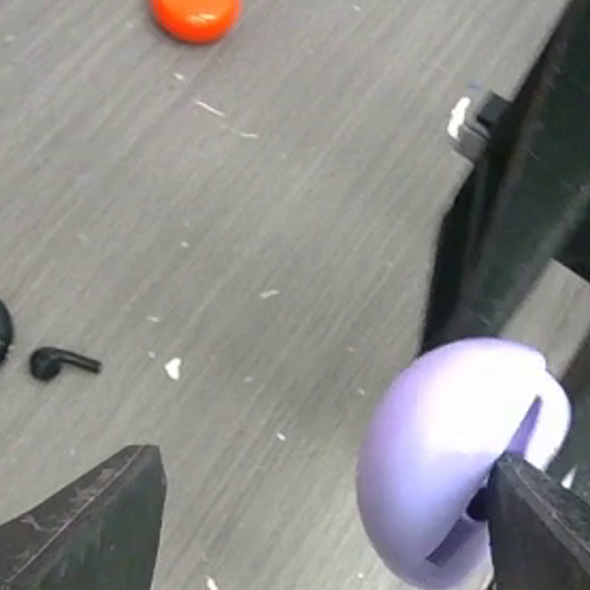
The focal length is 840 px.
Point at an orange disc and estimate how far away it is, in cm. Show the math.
Pixel: (197, 5)
Endpoints: (152, 1), (239, 1)
Size in the image = 239 - 152 = 87 px
Actual size ≈ 4.8 cm
Depth = focal length · actual size / size in the image = 840 · 4.8 / 87 = 46.3 cm
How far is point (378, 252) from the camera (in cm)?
46.2
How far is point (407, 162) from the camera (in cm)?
48.5
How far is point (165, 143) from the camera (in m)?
0.449
